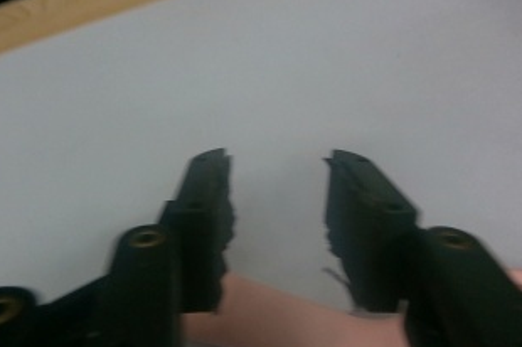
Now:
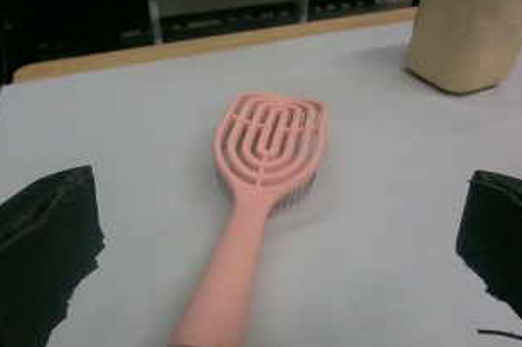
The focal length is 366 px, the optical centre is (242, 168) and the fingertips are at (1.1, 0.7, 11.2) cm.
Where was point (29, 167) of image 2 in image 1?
[12, 247]
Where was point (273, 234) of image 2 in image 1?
out of view
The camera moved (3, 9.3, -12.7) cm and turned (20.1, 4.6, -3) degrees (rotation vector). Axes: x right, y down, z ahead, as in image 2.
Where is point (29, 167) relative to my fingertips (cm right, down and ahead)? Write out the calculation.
Match in image 1: (12, 247)
Lens distortion: small
Corrected for the turn = (12, 247) rotated by (-20.1, -4.6, 3) degrees = (-81, 393)
Shift in y = 393 - 167 = 226 px
Pixels from centre = 393 - 168 = 225 px
Depth = (focal length × move down - pixels from centre × move ahead) / shift = (366 × 9.3 - 225 × (-12.7)) / 226 = (3403.8 - (-2857.5)) / 226 = 6261.3 / 226 = 27.7 cm
Right of the camera ≈ -16.3 cm
Down from the camera ≈ -0.1 cm
From the fingertips = (right, down, depth) - fingertips = (-16.3, -0.1, 27.7) - (1.1, 0.7, 11.2) = (-17.4, -0.8, 16.5) cm
If I closed now, would that point be between the fingertips? no
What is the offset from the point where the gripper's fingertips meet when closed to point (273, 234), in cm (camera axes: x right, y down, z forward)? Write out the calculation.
Match in image 1: out of view, so can't triangulate
Depth ≈ 22.6 cm
Right of the camera = (x - centre x) × depth / focal length = (273 - 242) × 22.6 / 366 = 1.9 cm
Down from the camera = (y - centre y) × depth / focal length = (234 - 168) × 22.6 / 366 = 4.1 cm
From the fingertips = (right, down, depth) - fingertips = (1.9, 4.1, 22.6) - (1.1, 0.7, 11.2) = (0.8, 3.4, 11.4) cm
If I closed now, would that point be between the fingertips? no
